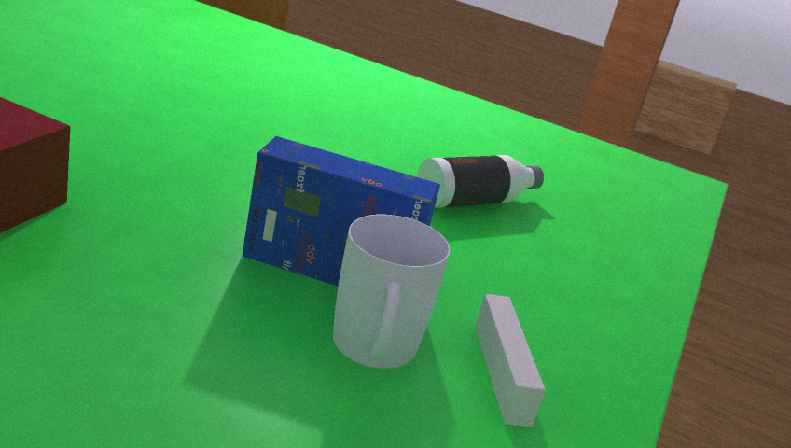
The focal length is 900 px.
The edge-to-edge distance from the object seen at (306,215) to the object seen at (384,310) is 28 mm.
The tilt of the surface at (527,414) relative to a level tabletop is 90 deg.
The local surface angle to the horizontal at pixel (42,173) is 90 deg.
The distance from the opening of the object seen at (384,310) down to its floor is 106 mm.
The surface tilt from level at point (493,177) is 57 deg.
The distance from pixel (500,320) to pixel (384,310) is 143 mm.
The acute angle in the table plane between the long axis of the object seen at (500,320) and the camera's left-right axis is 84 deg.
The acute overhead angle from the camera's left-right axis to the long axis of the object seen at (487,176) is 30 deg.
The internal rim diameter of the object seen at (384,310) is 86 mm.
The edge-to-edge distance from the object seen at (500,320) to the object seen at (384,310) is 60 mm.
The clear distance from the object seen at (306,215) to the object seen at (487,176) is 166 mm.
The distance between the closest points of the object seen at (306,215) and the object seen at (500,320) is 71 mm.
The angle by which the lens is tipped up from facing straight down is 63 deg.
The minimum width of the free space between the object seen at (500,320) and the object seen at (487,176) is 228 mm.
